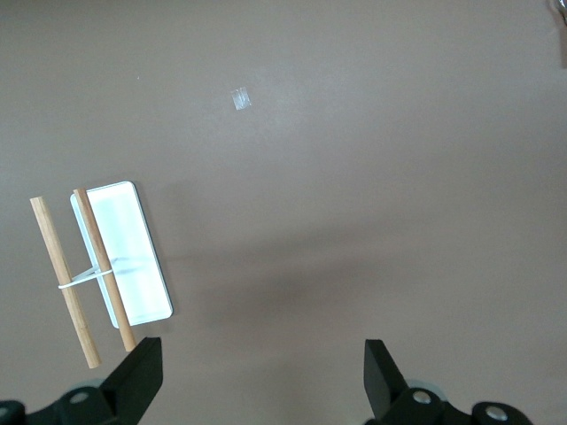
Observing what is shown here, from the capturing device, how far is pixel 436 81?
0.530 metres

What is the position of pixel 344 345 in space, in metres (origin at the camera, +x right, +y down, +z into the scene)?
(0.101, 0.226, 0.599)

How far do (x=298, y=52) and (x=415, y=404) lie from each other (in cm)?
52.5

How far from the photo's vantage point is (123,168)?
0.553 m

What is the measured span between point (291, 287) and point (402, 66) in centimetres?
39.5

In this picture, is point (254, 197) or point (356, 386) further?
point (356, 386)

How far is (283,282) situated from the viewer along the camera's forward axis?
1.907 feet

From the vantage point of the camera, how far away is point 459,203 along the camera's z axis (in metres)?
0.559

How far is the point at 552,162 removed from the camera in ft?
1.798

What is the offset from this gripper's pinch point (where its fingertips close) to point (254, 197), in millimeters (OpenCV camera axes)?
(-41, -92, 395)

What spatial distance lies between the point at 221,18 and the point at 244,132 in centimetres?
17.4

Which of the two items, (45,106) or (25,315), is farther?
(25,315)

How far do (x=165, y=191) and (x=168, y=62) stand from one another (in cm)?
20.1

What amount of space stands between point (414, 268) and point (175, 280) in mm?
403

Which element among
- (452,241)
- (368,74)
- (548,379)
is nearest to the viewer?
(368,74)

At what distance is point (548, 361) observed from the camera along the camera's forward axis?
60.1 cm

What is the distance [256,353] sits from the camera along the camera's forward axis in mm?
602

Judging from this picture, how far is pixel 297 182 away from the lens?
0.556 m

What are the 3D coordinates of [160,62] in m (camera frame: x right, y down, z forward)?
(-0.194, -0.239, 0.528)

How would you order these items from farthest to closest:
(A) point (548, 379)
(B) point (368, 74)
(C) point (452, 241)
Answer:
(A) point (548, 379) → (C) point (452, 241) → (B) point (368, 74)

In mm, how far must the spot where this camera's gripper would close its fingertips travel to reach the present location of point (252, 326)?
451

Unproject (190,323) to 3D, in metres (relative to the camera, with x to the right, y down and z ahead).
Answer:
(-0.167, 0.186, 0.593)

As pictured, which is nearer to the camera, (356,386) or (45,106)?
(45,106)

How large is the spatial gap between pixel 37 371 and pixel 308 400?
489mm

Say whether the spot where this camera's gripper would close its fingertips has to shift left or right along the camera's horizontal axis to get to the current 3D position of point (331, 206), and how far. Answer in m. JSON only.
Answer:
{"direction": "right", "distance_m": 0.084}

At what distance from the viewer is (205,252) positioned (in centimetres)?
57.4

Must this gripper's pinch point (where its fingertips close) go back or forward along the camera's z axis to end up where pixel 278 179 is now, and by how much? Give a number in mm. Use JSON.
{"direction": "forward", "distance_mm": 391}
